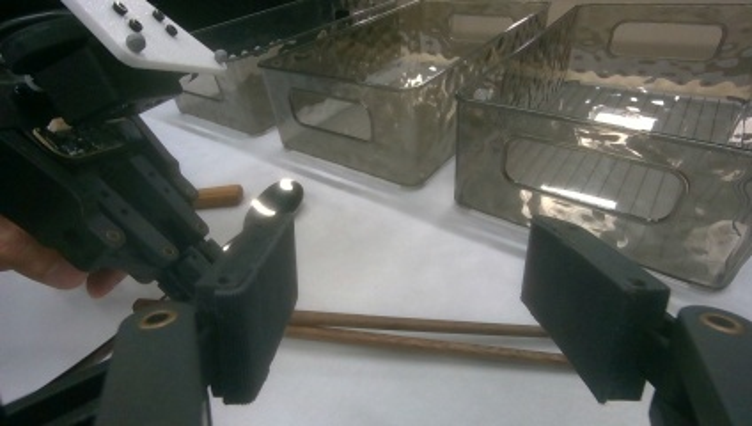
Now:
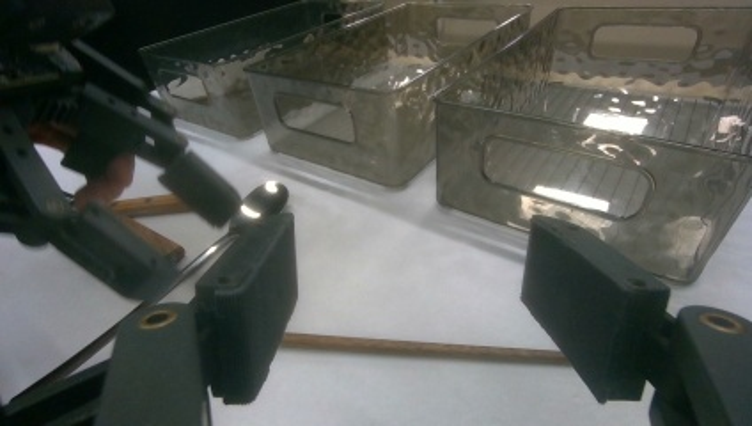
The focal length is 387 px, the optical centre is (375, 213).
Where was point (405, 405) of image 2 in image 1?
[427, 410]
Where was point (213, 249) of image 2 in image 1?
[226, 247]
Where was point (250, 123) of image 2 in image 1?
[263, 119]
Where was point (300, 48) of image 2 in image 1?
[313, 45]
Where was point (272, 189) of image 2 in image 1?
[287, 187]
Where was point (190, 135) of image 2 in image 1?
[203, 132]
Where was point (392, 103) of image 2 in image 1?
[411, 101]
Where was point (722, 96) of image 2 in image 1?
[746, 96]
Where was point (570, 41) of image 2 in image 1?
[588, 39]
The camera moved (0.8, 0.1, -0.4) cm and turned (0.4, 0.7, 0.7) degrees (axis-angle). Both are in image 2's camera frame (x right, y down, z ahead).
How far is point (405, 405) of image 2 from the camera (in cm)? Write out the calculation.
In image 1: (427, 410)
Lens distortion: small
With the camera's turn undone = (427, 410) rotated by (-0.4, -0.7, -0.7) degrees = (425, 412)
Disparity in x = 425 - 405 = 20 px
Pixels from centre = 425 - 375 = 50 px
Depth = (focal length * move right - pixels from centre * move ahead) / disparity = (387 * 0.8 - 50 * (-0.4)) / 20 = (309.6 - (-20)) / 20 = 329.6 / 20 = 16.5 cm
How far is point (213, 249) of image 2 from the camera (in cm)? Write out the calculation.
In image 1: (226, 247)
Lens distortion: small
With the camera's turn undone = (226, 247) rotated by (-0.4, -0.7, -0.7) degrees = (221, 252)
Disparity in x = 221 - 213 = 8 px, too small to triangulate
Depth ≈ 25.7 cm
